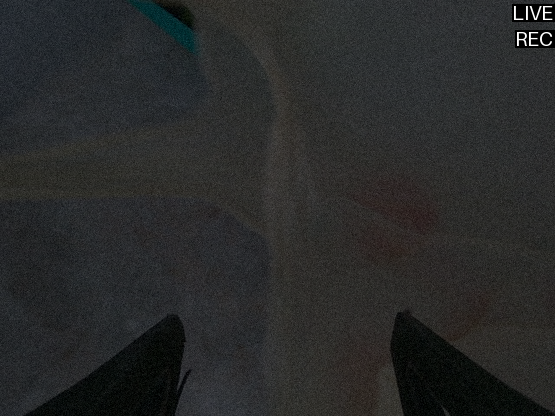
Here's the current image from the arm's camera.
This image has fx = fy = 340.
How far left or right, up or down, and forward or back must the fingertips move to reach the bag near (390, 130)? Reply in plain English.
The TCP reaches the bag near (390, 130) after a tool-frame translation of 3.3 inches right, 0.4 inches up and 8.0 inches forward.
